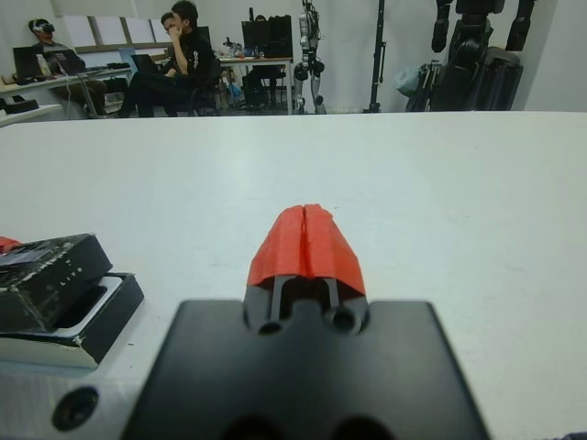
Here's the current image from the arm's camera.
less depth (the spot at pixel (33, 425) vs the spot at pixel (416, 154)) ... the spot at pixel (33, 425)
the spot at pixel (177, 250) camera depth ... 0.214 metres
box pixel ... (87, 316)
